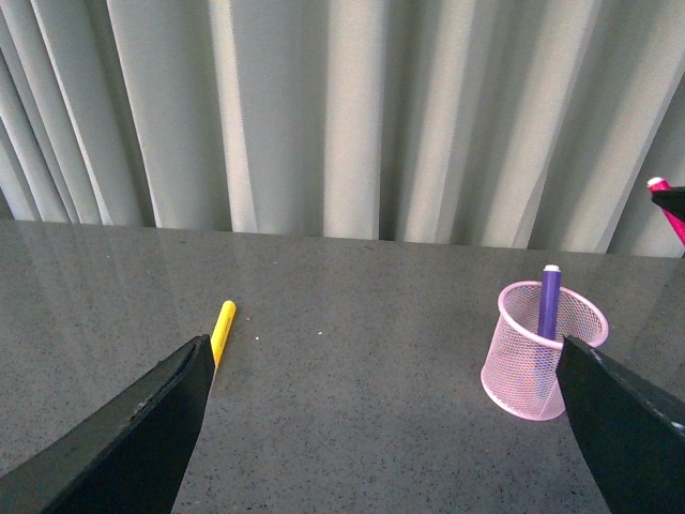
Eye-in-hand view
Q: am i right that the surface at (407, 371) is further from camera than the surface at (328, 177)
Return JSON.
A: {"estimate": false}
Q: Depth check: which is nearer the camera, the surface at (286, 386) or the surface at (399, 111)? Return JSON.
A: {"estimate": "surface at (286, 386)"}
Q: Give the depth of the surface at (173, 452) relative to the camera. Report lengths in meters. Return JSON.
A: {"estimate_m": 0.082}
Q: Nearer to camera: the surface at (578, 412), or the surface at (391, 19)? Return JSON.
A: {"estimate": "surface at (578, 412)"}
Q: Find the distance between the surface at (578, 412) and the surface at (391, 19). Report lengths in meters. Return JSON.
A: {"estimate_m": 0.542}
